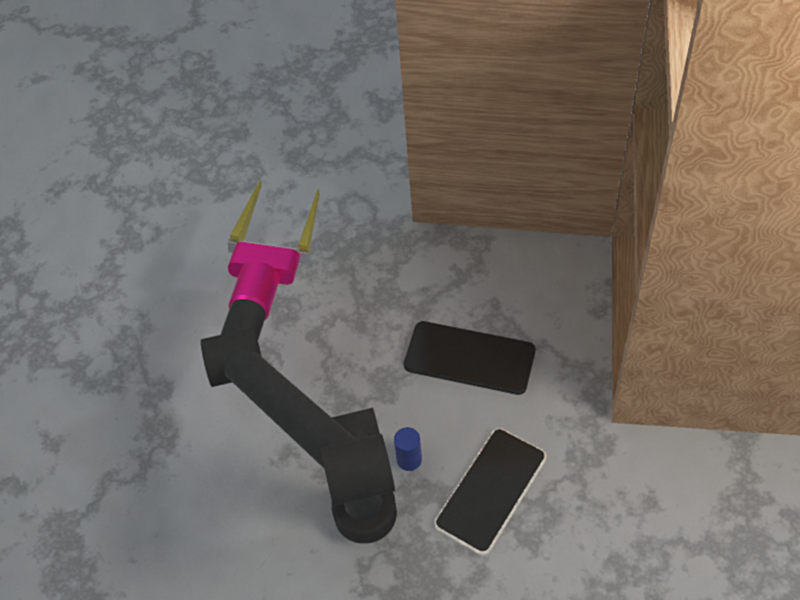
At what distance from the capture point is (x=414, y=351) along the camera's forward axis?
138.4cm

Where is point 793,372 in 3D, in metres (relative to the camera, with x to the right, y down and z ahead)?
(0.425, 0.078, 1.184)

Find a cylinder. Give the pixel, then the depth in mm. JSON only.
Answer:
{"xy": [408, 448], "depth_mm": 1256}

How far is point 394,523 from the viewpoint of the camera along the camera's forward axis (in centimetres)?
125.8

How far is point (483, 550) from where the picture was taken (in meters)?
1.23

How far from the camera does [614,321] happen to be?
1380 millimetres

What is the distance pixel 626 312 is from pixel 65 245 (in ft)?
2.53

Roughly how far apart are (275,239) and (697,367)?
607mm

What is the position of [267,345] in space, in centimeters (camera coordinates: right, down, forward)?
(-17.1, 5.9, 141.1)

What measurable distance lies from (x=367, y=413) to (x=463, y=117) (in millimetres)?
414

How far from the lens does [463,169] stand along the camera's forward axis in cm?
140.2

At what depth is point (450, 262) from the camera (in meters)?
1.47

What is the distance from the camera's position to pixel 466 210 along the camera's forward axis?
4.824 feet

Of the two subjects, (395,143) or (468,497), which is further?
(395,143)

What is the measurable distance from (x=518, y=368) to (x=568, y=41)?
40.3 centimetres

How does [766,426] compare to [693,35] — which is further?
[766,426]

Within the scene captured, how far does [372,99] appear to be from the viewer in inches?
64.88

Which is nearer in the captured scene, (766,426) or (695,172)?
(695,172)
